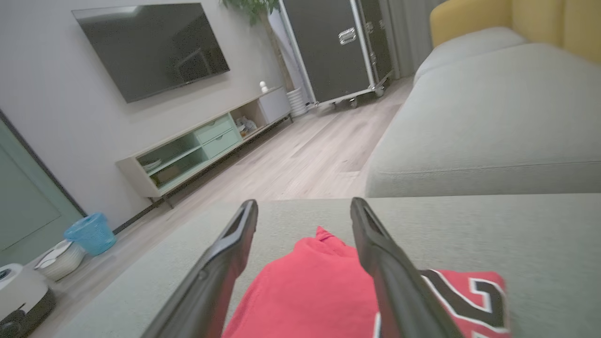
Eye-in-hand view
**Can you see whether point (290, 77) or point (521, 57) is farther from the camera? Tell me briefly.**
point (290, 77)

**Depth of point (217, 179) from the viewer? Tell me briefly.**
Point (217, 179) sits about 2.15 metres away.

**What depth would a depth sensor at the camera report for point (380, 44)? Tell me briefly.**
It's about 2.52 metres away.

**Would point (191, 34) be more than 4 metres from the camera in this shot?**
Nope.

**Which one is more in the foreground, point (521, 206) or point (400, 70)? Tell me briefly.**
Point (521, 206) sits closer.

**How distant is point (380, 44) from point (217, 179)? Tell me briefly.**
roughly 2.26 metres

